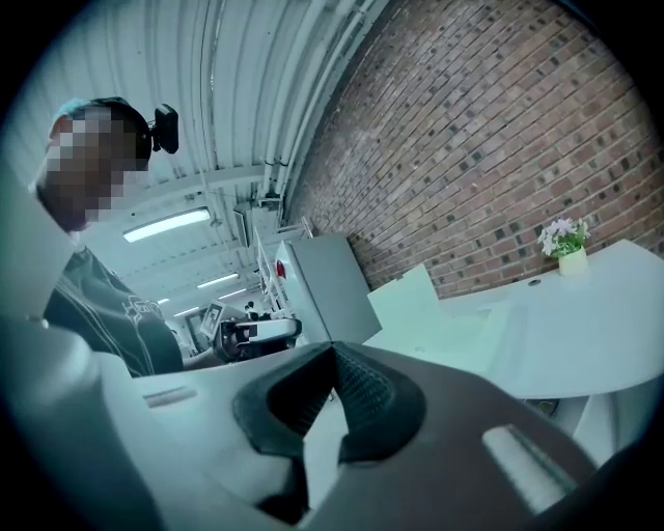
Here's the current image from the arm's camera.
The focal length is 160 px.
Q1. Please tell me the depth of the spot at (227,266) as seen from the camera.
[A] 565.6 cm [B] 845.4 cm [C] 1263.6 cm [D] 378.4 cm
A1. [D] 378.4 cm

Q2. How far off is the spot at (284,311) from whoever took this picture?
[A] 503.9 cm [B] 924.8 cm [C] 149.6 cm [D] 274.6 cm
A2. [C] 149.6 cm

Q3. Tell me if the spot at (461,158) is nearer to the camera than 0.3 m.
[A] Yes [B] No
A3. [B] No

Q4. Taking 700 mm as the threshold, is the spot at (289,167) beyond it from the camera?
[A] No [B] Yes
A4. [B] Yes

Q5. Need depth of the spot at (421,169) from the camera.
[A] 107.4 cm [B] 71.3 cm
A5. [B] 71.3 cm

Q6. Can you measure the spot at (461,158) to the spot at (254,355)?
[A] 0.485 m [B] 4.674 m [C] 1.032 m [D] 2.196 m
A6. [C] 1.032 m

